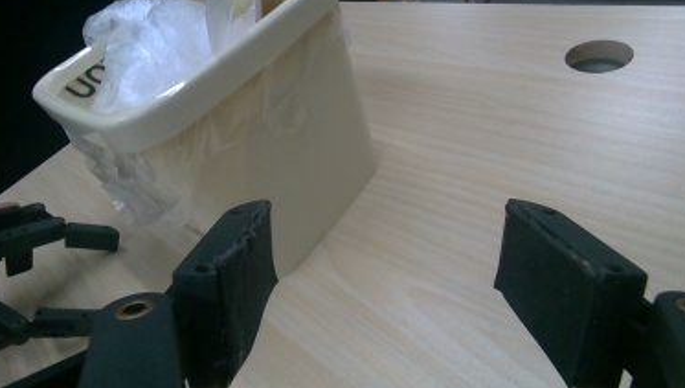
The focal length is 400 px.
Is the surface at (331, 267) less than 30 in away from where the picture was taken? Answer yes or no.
Yes
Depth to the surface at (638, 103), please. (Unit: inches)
11.2 in
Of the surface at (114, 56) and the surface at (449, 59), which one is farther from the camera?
The surface at (449, 59)
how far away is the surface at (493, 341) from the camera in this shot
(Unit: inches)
8.3 in
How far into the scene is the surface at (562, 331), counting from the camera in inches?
3.0 in
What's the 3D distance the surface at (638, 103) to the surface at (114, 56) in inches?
14.0 in
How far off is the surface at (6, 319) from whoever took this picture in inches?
10.3 in
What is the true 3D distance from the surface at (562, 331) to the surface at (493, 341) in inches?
6.0 in
